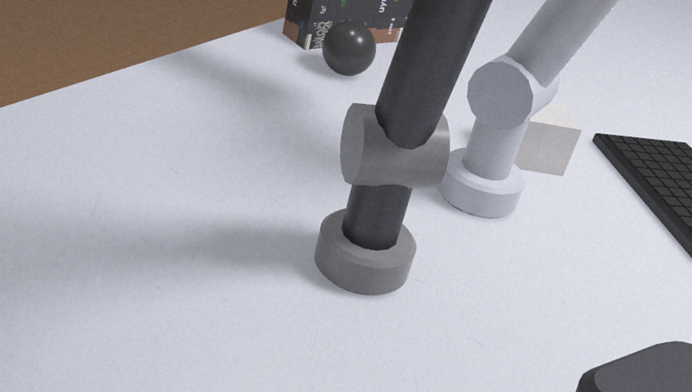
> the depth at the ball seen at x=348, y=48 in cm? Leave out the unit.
93.1
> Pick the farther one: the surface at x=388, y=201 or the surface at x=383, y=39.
surface at x=383, y=39
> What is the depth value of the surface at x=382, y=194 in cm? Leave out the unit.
58.9
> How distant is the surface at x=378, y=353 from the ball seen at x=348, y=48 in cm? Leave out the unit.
46.2
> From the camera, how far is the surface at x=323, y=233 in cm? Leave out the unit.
62.6
